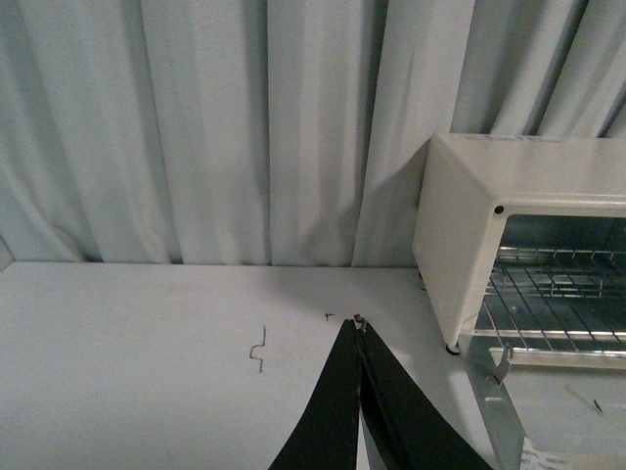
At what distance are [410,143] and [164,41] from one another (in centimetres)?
30.0

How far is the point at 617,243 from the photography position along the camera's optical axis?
1.609 feet

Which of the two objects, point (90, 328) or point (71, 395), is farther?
point (90, 328)

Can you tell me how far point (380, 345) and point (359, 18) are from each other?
0.417 meters

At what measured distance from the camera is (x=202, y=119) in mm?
464

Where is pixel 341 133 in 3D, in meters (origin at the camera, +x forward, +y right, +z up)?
(0.478, 0.036, 0.131)

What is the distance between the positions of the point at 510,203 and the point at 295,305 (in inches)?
11.17

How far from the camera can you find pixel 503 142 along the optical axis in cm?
44.8

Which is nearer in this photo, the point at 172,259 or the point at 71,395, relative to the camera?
the point at 71,395

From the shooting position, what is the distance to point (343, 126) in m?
0.473

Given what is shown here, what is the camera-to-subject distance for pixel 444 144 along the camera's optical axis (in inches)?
17.22

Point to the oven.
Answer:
(509, 215)

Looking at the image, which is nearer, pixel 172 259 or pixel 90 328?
pixel 90 328

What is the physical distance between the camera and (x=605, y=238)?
503 mm

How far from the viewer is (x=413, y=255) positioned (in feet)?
1.789

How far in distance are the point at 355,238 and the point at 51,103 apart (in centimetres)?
41.4

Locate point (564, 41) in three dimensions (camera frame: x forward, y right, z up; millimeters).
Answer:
(433, 283, 223)

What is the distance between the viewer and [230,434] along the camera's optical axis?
0.354 m
